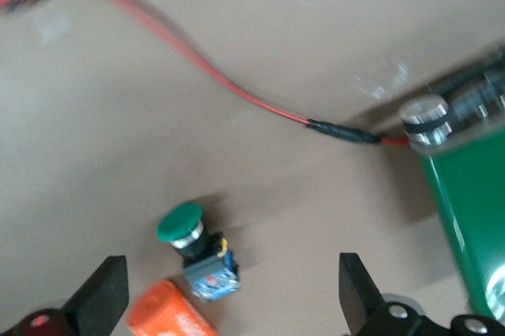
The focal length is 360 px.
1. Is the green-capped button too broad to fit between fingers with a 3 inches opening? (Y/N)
N
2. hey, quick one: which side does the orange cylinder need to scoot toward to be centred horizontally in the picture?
Right
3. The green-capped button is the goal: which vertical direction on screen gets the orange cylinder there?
Up
